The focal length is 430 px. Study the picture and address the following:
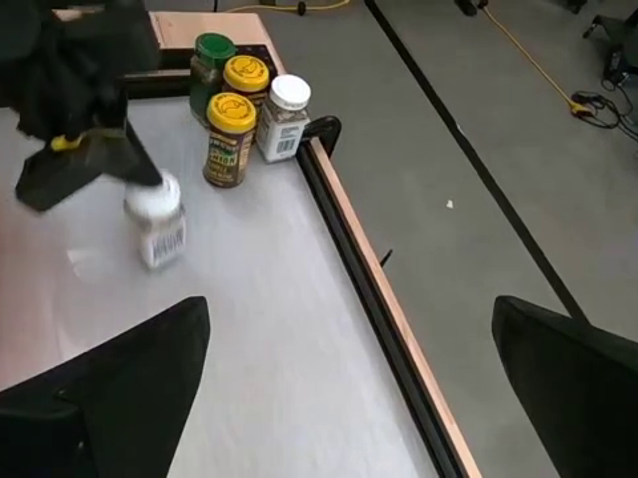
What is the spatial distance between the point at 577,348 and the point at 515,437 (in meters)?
1.53

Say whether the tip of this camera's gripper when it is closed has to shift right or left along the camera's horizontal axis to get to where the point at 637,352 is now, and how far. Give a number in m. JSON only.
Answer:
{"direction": "right", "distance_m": 0.047}

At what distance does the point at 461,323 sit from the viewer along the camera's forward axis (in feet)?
4.97

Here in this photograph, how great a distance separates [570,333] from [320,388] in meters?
0.38

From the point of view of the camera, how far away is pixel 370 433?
16.63 inches

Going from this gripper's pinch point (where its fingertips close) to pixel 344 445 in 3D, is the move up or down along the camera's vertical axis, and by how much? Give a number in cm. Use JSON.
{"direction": "down", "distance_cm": 17.8}

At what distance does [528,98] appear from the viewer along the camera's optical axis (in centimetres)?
241.2

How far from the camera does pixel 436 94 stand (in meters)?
2.19

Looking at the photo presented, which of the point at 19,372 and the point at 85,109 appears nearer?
the point at 85,109

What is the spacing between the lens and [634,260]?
1947mm

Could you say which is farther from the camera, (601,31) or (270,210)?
(601,31)

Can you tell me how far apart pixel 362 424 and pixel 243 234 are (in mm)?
241

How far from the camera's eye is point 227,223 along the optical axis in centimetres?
50.2

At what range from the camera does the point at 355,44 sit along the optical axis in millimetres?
2226

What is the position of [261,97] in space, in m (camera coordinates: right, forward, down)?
(-0.066, 0.494, -0.162)

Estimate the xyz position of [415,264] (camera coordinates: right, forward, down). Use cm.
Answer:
(35.2, 158.9, 9.5)

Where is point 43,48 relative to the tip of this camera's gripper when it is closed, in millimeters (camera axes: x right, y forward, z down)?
(-172, 141, -132)

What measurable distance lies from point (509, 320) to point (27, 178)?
0.899 ft

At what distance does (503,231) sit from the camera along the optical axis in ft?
5.94

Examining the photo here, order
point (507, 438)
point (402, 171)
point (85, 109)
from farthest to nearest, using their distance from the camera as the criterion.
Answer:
point (402, 171) → point (507, 438) → point (85, 109)

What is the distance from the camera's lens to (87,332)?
15.63 inches

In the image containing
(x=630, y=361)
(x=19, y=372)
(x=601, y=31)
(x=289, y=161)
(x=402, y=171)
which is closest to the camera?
(x=630, y=361)

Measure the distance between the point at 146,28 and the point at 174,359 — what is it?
265mm

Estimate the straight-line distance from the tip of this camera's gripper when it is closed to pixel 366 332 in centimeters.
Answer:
38.1

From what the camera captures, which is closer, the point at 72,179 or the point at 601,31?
the point at 72,179

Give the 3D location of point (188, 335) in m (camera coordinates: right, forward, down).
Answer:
(-0.027, 0.090, 0.020)

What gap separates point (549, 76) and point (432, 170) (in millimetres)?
1351
